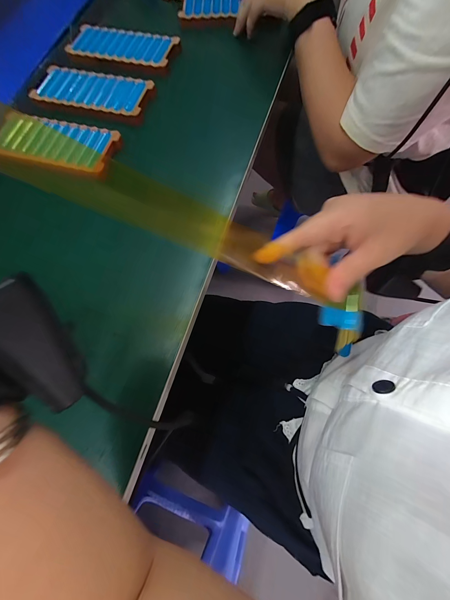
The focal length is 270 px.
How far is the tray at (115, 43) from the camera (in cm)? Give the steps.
Edge pixels: (73, 39), (170, 52)
Real size ~ 16.1 cm
Size in pixels = sqrt((170 - 73)**2 + (52 - 39)**2) = 98 px
Depth = focal length * real size / size in pixels = 270 * 16.1 / 98 = 44.4 cm
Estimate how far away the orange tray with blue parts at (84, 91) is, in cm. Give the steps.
Edge pixels: (29, 92), (141, 109)
Real size ~ 17.1 cm
Size in pixels = sqrt((141 - 29)**2 + (109 - 92)**2) = 113 px
Depth = focal length * real size / size in pixels = 270 * 17.1 / 113 = 40.9 cm
